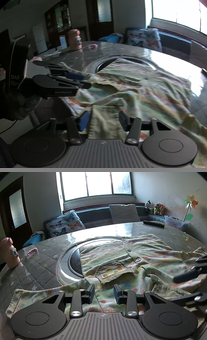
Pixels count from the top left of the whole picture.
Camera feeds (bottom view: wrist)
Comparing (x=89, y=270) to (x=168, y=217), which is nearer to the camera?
(x=89, y=270)

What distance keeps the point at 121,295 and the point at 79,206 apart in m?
2.60

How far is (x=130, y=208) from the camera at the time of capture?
5.572 ft

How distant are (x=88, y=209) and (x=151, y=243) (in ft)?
6.11

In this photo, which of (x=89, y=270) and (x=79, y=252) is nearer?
(x=89, y=270)

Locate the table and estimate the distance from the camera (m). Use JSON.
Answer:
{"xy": [42, 262], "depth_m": 0.316}

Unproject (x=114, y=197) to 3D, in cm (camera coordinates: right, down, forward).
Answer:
(29.6, -182.6, 223.3)

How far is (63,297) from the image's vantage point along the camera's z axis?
8.8cm

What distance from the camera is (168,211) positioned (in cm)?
144.8

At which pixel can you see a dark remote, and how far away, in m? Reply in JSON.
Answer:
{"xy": [154, 223], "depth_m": 0.576}

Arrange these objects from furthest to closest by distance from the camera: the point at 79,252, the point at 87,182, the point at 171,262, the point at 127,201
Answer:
the point at 127,201 → the point at 87,182 → the point at 79,252 → the point at 171,262

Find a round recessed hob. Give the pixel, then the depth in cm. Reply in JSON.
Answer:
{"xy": [72, 261], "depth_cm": 30.7}

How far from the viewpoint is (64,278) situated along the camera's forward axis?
0.24m

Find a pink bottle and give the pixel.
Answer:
(9, 254)

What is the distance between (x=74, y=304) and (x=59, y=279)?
18.7 cm

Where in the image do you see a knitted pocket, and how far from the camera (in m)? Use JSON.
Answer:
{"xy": [112, 271], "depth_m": 0.241}

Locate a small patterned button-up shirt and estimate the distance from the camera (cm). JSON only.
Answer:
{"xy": [142, 254], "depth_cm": 28.6}

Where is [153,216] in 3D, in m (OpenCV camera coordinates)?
(1.065, -1.008, 1.699)

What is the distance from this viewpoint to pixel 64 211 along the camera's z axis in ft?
5.93

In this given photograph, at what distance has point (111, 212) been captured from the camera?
1.71m

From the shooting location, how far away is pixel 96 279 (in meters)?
0.22

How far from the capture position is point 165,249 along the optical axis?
0.29 meters

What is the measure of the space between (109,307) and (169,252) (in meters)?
0.26
